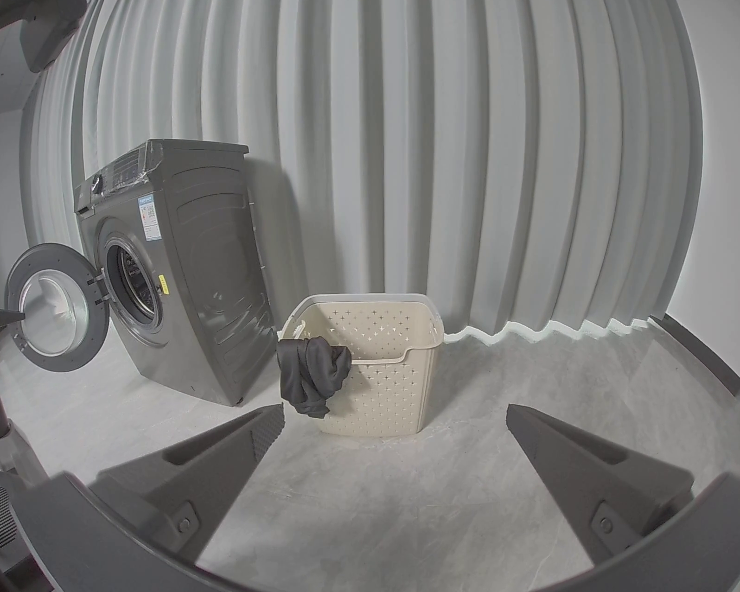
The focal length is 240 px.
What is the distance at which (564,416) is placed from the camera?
62.2 centimetres

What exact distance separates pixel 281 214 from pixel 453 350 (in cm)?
95.8

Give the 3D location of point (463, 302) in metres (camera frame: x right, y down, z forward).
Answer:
(0.414, 0.031, 1.021)

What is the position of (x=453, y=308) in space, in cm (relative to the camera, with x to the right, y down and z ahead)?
(37.1, 5.9, 103.1)

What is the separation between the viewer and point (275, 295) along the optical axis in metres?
1.086

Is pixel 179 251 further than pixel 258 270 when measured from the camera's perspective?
No

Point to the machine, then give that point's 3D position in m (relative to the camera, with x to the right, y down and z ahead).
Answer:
(186, 264), at (-0.500, -0.080, 0.564)

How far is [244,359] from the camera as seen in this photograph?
0.832 meters

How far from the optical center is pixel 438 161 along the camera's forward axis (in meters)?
0.813

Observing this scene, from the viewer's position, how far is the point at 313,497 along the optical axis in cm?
51.3

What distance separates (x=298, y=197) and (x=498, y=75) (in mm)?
906

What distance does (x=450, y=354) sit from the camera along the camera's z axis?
991 mm

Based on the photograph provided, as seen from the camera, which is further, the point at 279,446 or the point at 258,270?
the point at 258,270

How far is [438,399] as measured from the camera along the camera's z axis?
0.781 m

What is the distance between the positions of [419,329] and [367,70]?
3.025ft

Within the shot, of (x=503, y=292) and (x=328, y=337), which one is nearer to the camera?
(x=328, y=337)

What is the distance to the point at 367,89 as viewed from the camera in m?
0.683

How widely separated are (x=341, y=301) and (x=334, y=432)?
405 millimetres
